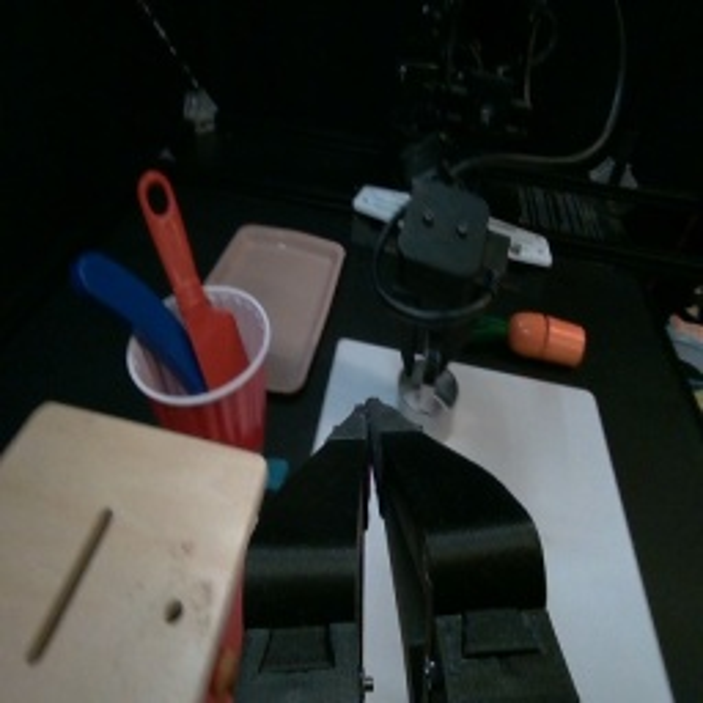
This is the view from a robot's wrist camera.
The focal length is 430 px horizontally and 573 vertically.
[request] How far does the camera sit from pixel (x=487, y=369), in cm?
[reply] 43.2cm
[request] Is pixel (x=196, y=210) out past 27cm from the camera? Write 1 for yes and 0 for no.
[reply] 1
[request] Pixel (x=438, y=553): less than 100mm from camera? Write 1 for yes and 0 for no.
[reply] 1
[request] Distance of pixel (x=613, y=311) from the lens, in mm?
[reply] 496mm
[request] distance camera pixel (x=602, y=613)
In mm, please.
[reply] 295mm
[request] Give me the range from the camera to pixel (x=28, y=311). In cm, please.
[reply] 45.3cm
